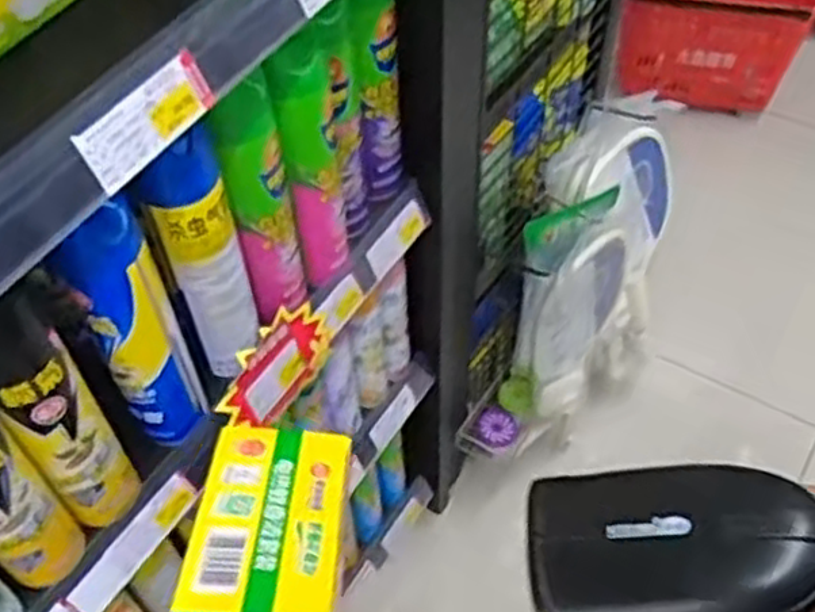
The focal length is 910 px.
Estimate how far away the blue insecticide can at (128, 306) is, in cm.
70.6
